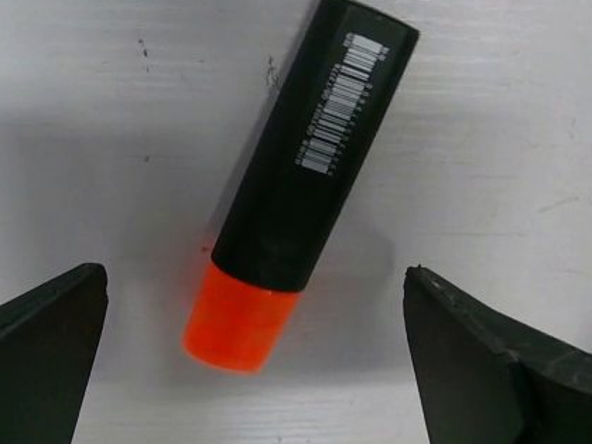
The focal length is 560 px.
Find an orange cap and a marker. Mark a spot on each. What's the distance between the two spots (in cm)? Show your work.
Orange cap: pixel (236, 323), depth ~ 15.2 cm
Marker: pixel (356, 48), depth ~ 12.1 cm
Gap in the image plane ~ 7.2 cm
Depth gap = 15.2 - 12.1 = 3.1 cm
Distance = sqrt(gap in the image plane**2 + depth gap**2) = sqrt(7.2**2 + 3.1**2) = 7.8 cm
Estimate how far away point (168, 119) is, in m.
0.139
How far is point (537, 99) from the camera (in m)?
0.141
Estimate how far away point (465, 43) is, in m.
0.133
